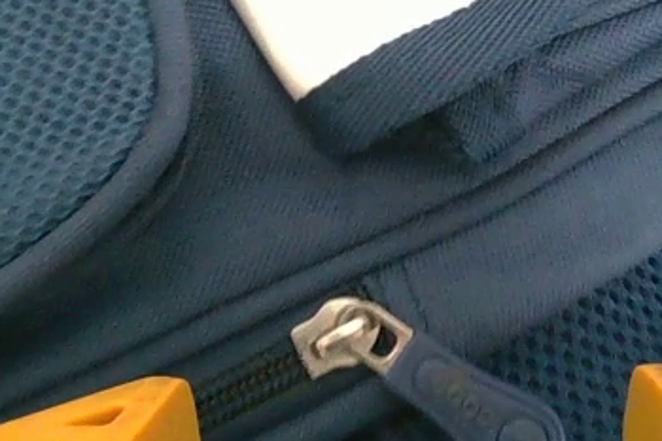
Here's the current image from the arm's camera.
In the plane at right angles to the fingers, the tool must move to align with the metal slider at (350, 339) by 0.8cm left and 0.0cm up.
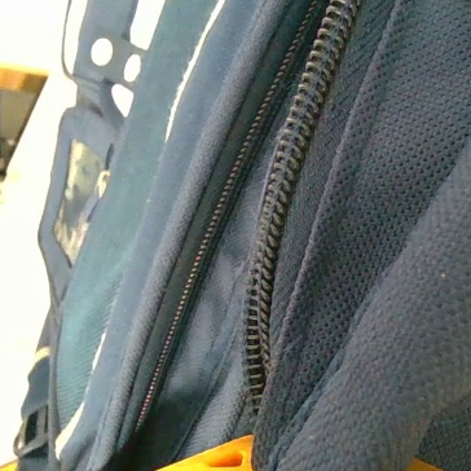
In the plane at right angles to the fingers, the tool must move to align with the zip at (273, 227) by 0.4cm left and 4.6cm up.
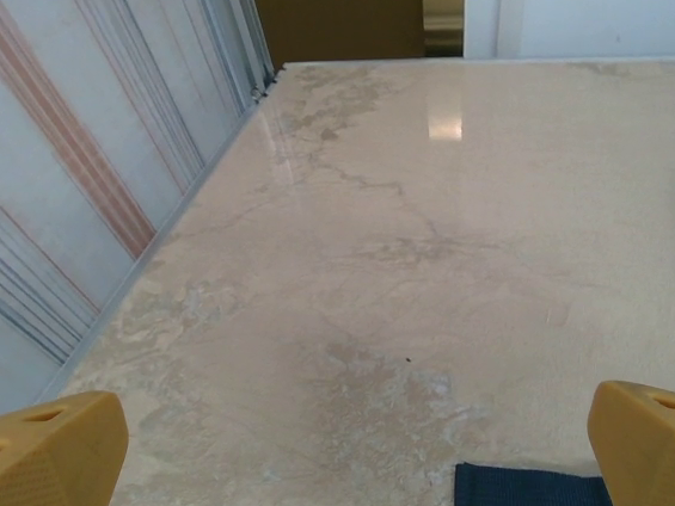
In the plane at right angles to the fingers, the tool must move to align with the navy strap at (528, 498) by 7.6cm right and 11.5cm down.
